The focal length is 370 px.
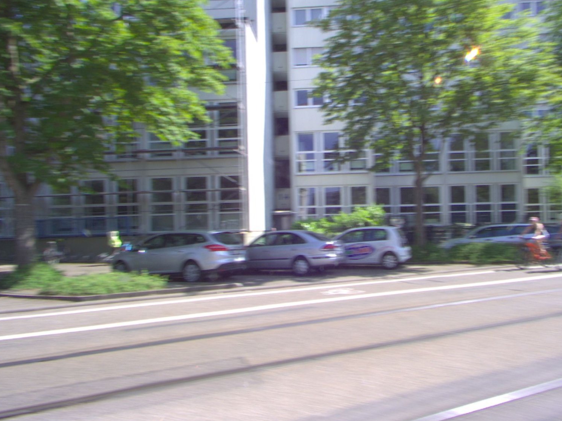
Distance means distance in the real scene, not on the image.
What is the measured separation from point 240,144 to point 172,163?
4.03 m

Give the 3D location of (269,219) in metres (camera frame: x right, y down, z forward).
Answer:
(-0.75, 0.61, 24.94)

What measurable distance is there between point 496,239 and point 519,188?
13679 millimetres

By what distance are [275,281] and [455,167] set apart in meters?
23.2

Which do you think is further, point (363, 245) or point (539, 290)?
point (363, 245)

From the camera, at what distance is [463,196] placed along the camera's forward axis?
30373 millimetres

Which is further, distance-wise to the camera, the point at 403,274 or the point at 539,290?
the point at 403,274

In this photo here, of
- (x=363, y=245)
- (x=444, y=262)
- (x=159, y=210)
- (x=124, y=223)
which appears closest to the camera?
(x=363, y=245)

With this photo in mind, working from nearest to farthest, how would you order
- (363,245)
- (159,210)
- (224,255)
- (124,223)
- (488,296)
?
(488,296)
(224,255)
(363,245)
(159,210)
(124,223)

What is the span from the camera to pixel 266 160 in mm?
24585

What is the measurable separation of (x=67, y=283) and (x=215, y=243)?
11.6 ft

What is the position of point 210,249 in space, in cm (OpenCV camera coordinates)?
(-191, 103, 1031)

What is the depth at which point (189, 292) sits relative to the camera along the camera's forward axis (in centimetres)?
894

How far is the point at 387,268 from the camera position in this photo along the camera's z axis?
1236cm

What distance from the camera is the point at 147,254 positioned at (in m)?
11.1

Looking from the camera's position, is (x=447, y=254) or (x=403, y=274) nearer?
(x=403, y=274)

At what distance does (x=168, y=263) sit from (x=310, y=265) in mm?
4121

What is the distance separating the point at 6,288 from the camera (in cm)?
987

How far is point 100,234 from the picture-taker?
18.7 metres

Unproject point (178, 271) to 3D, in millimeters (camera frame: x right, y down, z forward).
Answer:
(-2862, 1658, 10641)

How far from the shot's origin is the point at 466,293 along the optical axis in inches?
299

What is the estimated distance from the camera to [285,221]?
27.0m

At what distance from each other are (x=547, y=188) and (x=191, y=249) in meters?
30.7
